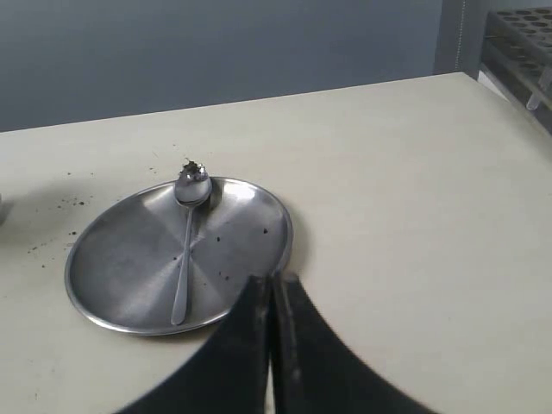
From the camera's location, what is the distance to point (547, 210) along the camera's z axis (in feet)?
1.344

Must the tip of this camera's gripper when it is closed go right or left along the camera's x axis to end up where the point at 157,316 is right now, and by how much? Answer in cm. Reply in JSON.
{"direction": "left", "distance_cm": 9.5}

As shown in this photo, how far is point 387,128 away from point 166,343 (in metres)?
0.396

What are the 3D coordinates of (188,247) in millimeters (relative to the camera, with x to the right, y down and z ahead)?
(-83, 56, 408)

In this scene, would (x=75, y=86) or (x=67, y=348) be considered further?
(x=75, y=86)

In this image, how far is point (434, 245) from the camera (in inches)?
15.27

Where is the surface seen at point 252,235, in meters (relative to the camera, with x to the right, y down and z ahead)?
(-0.022, 0.044, 0.414)

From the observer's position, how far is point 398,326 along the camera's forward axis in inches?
12.71

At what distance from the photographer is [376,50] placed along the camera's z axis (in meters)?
0.892

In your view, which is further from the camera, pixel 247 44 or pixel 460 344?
pixel 247 44

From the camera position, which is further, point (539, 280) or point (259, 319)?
point (539, 280)

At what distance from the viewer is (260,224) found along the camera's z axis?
422 millimetres

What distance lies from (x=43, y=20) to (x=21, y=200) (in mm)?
436

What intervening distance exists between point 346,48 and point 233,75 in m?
0.240

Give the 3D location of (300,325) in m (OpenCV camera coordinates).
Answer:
(0.005, 0.027, 0.086)

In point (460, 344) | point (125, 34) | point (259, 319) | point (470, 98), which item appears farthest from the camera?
point (125, 34)

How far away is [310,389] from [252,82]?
2.860 feet

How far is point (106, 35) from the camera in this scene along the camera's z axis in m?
0.813

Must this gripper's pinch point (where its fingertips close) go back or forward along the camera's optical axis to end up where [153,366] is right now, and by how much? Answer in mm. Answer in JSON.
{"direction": "forward", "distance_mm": 196}

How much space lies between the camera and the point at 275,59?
2.872 ft

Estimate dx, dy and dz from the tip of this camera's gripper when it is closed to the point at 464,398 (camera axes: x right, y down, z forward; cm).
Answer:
(12.2, 10.2, 15.5)

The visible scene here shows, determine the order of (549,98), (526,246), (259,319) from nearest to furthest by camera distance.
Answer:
(259,319) < (526,246) < (549,98)

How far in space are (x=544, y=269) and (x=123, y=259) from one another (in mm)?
367

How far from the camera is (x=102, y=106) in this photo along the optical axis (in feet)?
2.909

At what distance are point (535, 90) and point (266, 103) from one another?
1.203 ft

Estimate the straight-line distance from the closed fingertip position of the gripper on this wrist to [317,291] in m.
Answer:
0.245

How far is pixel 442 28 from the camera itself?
0.893m
